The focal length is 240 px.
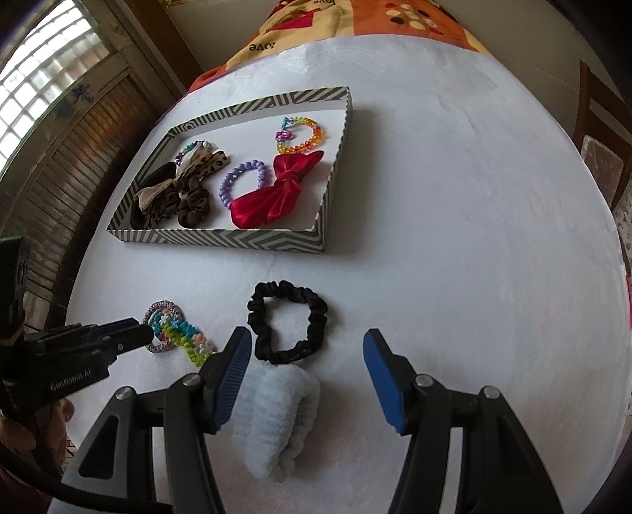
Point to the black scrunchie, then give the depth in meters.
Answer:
[288,320], 0.180 meters

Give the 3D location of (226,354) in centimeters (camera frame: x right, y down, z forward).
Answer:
(-3.3, 3.5, 9.4)

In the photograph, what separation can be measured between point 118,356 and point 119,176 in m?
0.526

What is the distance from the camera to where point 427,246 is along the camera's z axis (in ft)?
0.568

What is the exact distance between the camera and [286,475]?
11.6 cm

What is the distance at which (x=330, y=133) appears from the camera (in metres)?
0.256

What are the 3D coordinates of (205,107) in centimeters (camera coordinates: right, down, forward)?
(-18.7, -30.5, 35.2)

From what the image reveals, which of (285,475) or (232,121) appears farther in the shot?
(232,121)

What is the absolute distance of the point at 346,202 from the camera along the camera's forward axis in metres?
0.210

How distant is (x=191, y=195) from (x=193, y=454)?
0.837 feet

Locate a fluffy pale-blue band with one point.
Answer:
(273, 419)

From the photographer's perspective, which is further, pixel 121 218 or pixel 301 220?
pixel 121 218

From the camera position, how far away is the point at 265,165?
260mm

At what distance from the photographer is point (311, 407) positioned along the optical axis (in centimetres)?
13.4

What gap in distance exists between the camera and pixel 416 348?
0.148 metres

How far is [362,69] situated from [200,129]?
288 mm

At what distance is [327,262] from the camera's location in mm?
191

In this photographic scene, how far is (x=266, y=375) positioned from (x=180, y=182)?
0.254 m

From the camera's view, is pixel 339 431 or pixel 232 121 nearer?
pixel 339 431
